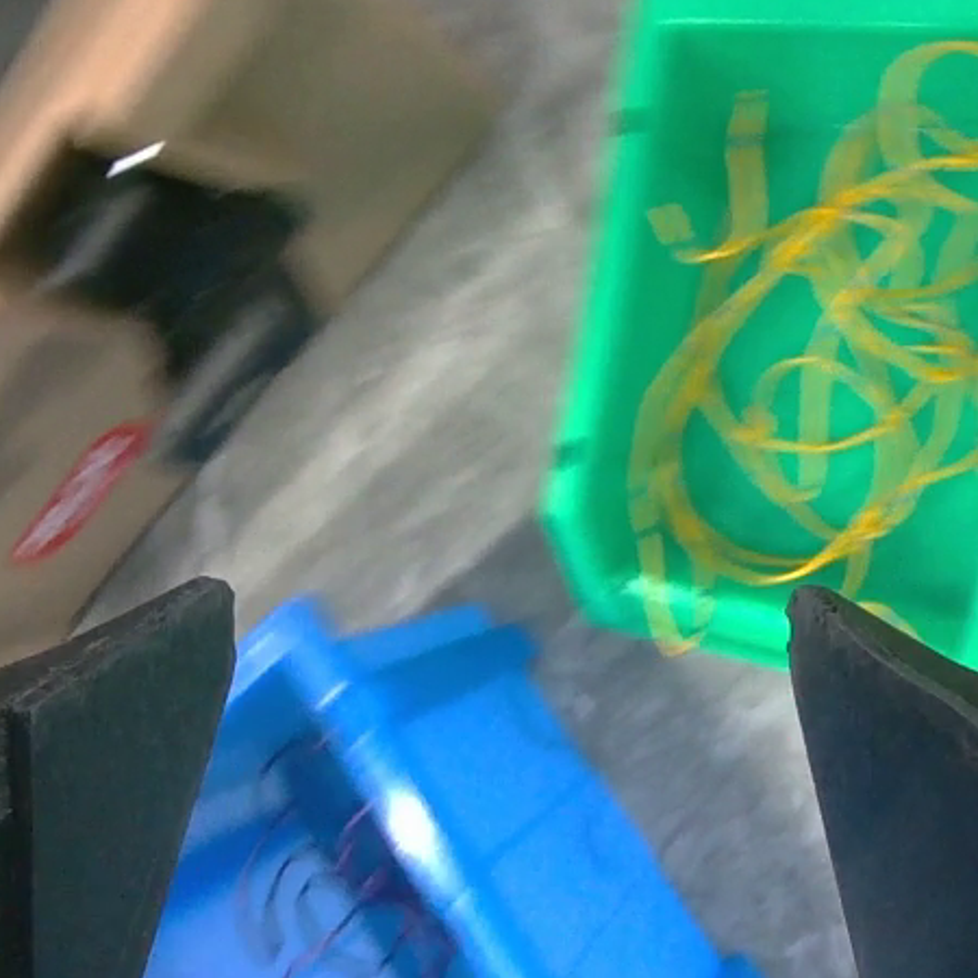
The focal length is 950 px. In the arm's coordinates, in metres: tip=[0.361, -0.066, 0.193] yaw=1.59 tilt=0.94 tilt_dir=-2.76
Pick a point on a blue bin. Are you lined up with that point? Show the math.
Blue bin: pixel (407, 798)
Where the gripper would land if it went straight down: (760, 532)
Error right in the picture ≈ -0.067 m
Error up in the picture ≈ -0.065 m
Picture right, in the arm's axes = (cos(yaw), sin(yaw)) = (cos(1.59), sin(1.59)) = (-0.019, 1.000)
Picture up, in the arm's axes = (-sin(yaw), cos(yaw)) = (-1.000, -0.019)
Move = error right × picture right + error up × picture up = -0.067 × (-0.019, 1.000) + (-0.065) × (-1.000, -0.019) = (0.066, -0.066) m
Target = tip + move = (0.361, -0.066) + (0.066, -0.066) = (0.427, -0.132) m
Distance to move = √(0.066² + (-0.066)²) = 0.093 m
Lined up (within 0.02 m)? 0.093 ≥ 0.02, so no
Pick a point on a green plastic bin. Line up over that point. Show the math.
Green plastic bin: pixel (805, 44)
Where the gripper would land if it went straight down: (760, 532)
Error right in the picture ≈ 0.025 m
Error up in the picture ≈ 0.127 m
Picture right, in the arm's axes = (cos(yaw), sin(yaw)) = (cos(1.59), sin(1.59)) = (-0.019, 1.000)
Picture up, in the arm's axes = (-sin(yaw), cos(yaw)) = (-1.000, -0.019)
Move = error right × picture right + error up × picture up = 0.025 × (-0.019, 1.000) + 0.127 × (-1.000, -0.019) = (-0.127, 0.023) m
Target = tip + move = (0.361, -0.066) + (-0.127, 0.023) = (0.234, -0.043) m
Distance to move = √((-0.127)² + 0.023²) = 0.129 m
Lined up before the move (within 0.02 m)? 0.129 ≥ 0.02, so no
